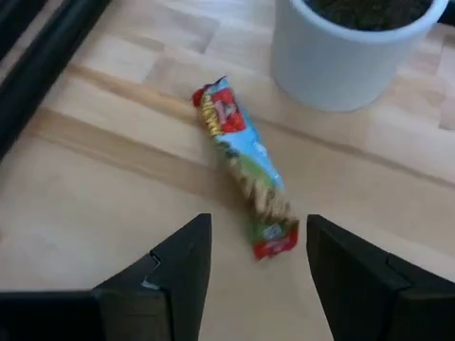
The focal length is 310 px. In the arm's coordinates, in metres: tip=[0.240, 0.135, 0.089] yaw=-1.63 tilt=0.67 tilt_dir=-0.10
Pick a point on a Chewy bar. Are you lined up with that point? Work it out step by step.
Chewy bar: at (273, 231)
Spot straight below the gripper: (242, 249)
Gap right in the image ≈ 0.016 m
Gap up in the image ≈ 0.009 m
Image right, in the arm's axes = (cos(yaw), sin(yaw)) = (cos(-1.63), sin(-1.63)) = (-0.059, -0.998)
Image up, in the arm's axes = (-sin(yaw), cos(yaw)) = (0.998, -0.059)
Move = gap right × image right + gap up × image up = 0.016 × (-0.059, -0.998) + 0.009 × (0.998, -0.059) = (0.008, -0.016) m
Target = tip + move = (0.240, 0.135) + (0.008, -0.016) = (0.248, 0.119) m
Length of the move = √(0.008² + (-0.016)²) = 0.018 m
Lined up (within 0.02 m)? 0.018 < 0.02, so yes
